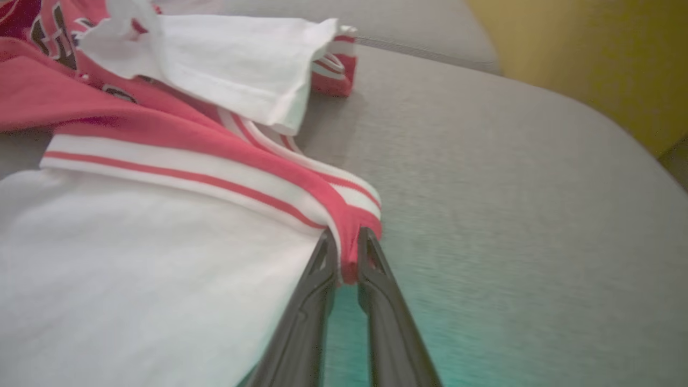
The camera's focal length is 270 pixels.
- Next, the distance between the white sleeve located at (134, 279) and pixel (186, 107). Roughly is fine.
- Around 8 cm.
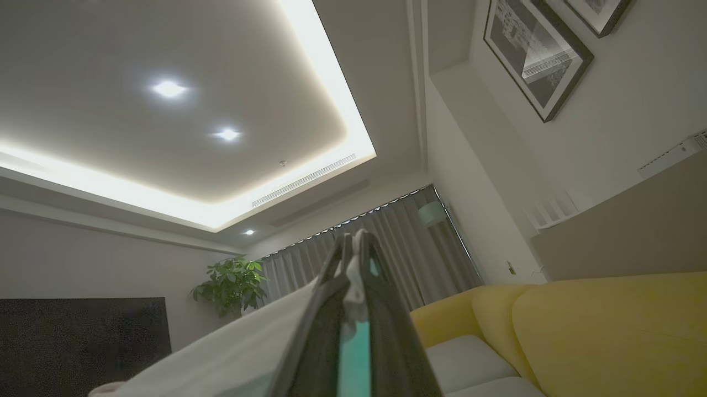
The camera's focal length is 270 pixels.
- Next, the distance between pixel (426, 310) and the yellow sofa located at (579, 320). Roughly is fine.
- Around 203 cm.
